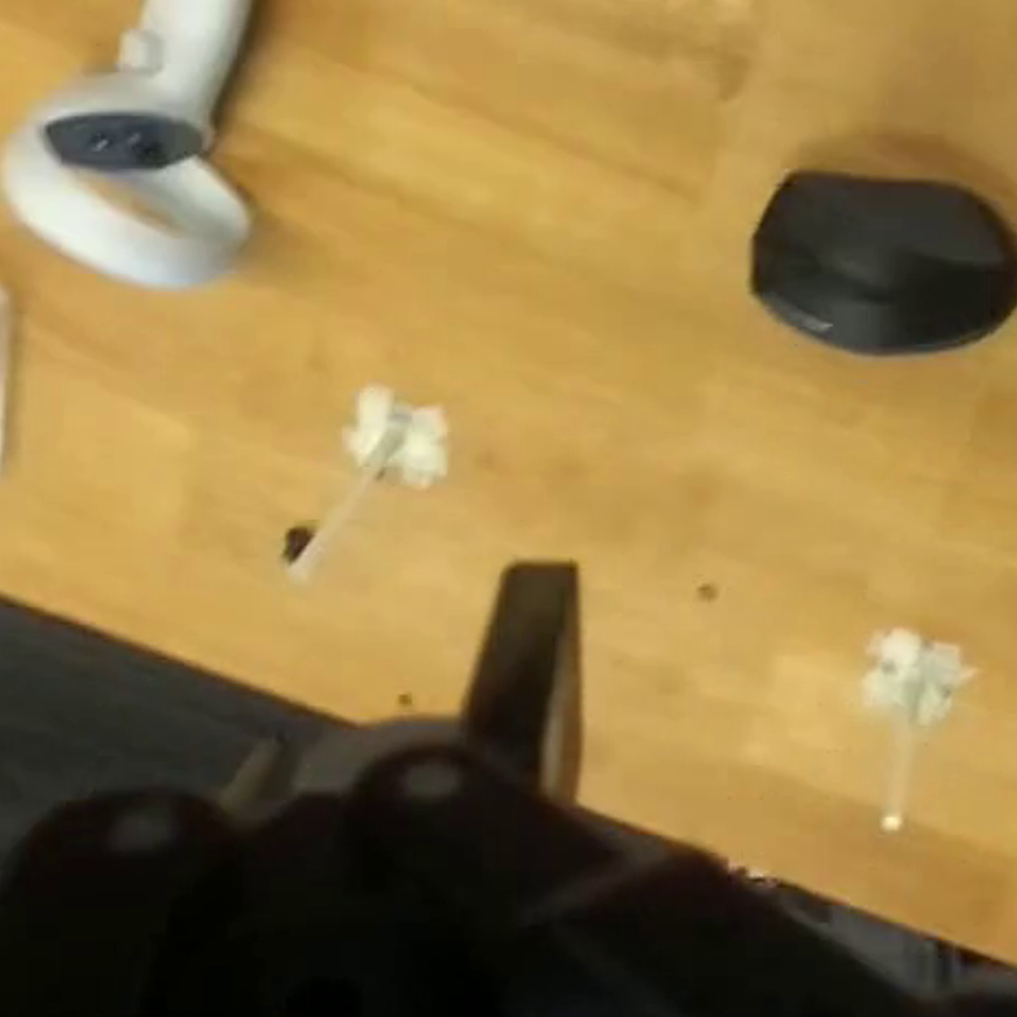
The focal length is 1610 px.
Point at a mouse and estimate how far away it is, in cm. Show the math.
Position in the image: (882, 253)
Edge pixels: (880, 353), (896, 178)
Span in the image = sqrt((896 - 880)^2 + (353 - 178)^2) = 176 px
Physical span ≈ 6.6 cm
Depth = focal length * physical span / span in the image = 1610 * 6.6 / 176 = 60.4 cm
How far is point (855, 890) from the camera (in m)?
0.790
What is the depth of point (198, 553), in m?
0.779
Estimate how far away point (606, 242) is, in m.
0.656
